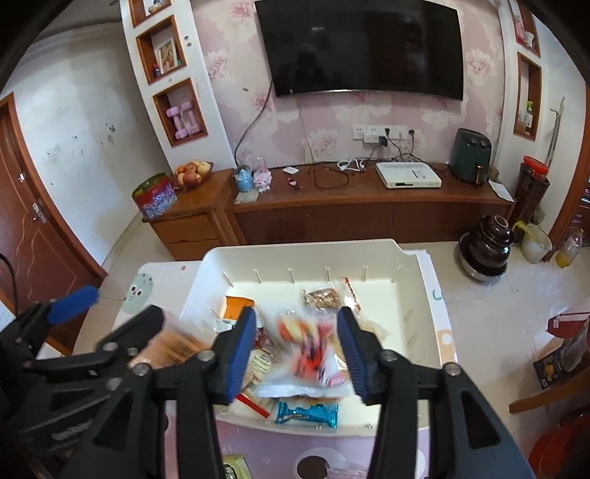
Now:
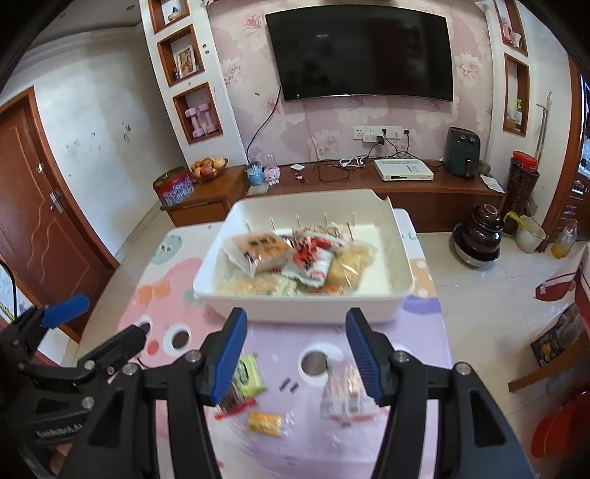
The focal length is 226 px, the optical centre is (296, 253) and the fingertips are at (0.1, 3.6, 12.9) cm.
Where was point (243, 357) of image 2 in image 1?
[230, 461]
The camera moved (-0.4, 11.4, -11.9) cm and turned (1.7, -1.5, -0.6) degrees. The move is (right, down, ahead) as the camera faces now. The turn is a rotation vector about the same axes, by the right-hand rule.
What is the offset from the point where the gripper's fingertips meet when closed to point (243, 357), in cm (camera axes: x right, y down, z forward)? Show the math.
In image 1: (230, 461)
Lens distortion: too large to triangulate
Estimated depth ≈ 29.7 cm
Right of the camera ≈ -7.7 cm
Down from the camera ≈ 15.0 cm
Offset = (right, down, depth) - fingertips = (-7.7, 15.0, 29.7) - (0.1, 3.6, 12.9) = (-7.8, 11.4, 16.8) cm
Between the fingers? no
